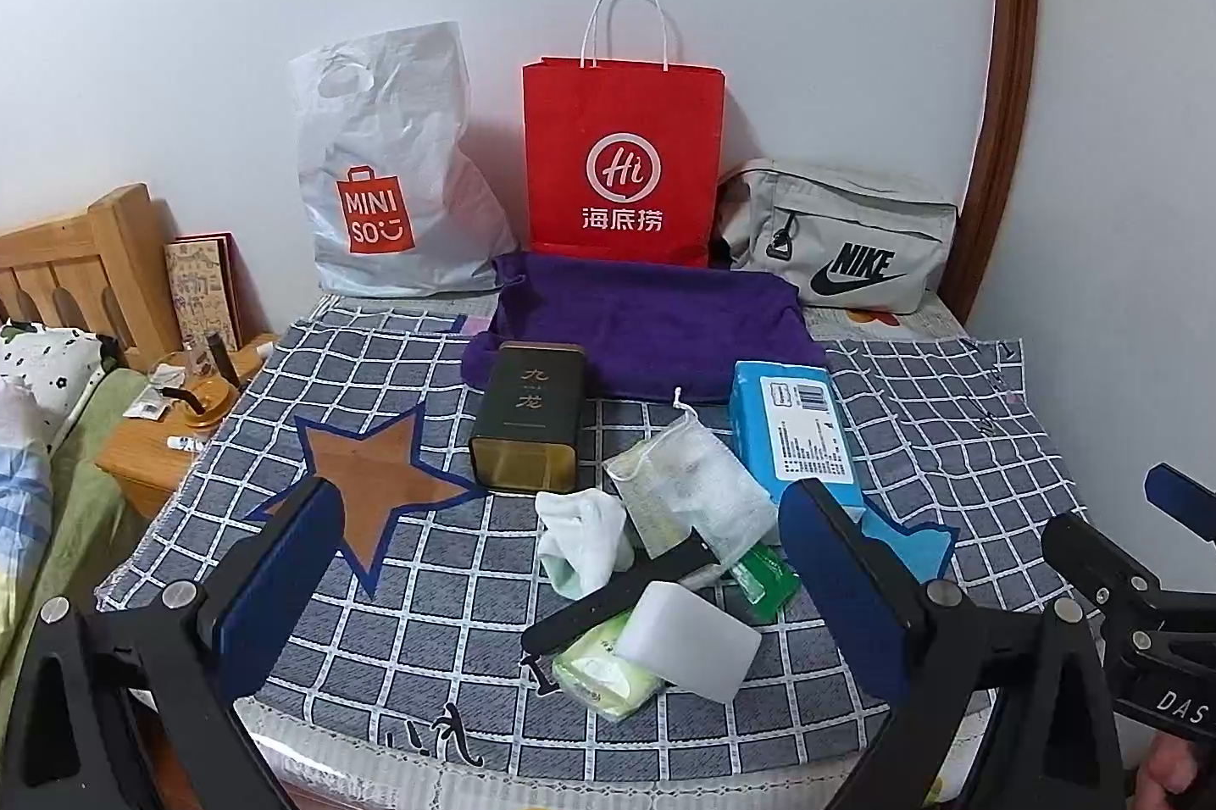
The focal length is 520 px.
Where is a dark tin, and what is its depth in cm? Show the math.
Location: (528, 419)
Opposite edges: (477, 412), (582, 424)
Apparent span = sqrt((582 - 477)^2 + (424 - 412)^2) = 106 px
Actual span ≈ 8.0 cm
Depth = focal length * actual span / apparent span = 520 * 8.0 / 106 = 39.2 cm
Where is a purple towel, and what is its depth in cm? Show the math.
Location: (643, 326)
Opposite edges: (491, 321), (814, 341)
Apparent span = sqrt((814 - 491)^2 + (341 - 321)^2) = 324 px
Actual span ≈ 34.5 cm
Depth = focal length * actual span / apparent span = 520 * 34.5 / 324 = 55.4 cm
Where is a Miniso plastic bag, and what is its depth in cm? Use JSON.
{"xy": [388, 186], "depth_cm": 51.4}
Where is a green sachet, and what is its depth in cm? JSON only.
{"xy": [761, 579], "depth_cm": 29.9}
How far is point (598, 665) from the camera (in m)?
0.260
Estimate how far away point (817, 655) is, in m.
0.272
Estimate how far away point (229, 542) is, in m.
0.327
